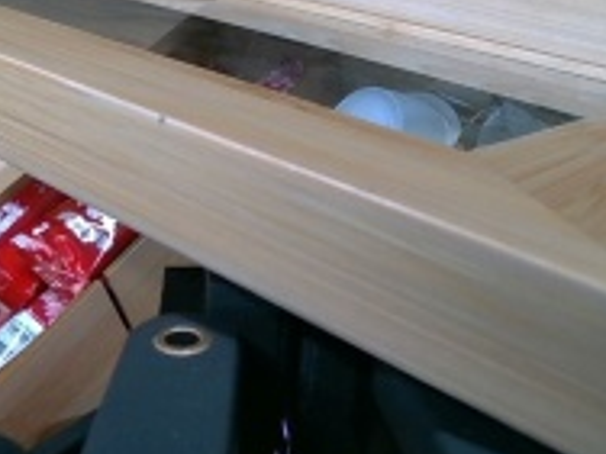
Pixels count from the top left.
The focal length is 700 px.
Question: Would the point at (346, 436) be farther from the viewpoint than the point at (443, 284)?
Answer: Yes

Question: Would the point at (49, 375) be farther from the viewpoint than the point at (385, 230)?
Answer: Yes

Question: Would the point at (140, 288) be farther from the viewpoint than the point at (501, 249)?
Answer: Yes

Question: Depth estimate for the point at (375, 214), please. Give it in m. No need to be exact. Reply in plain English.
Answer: About 0.06 metres from the camera.

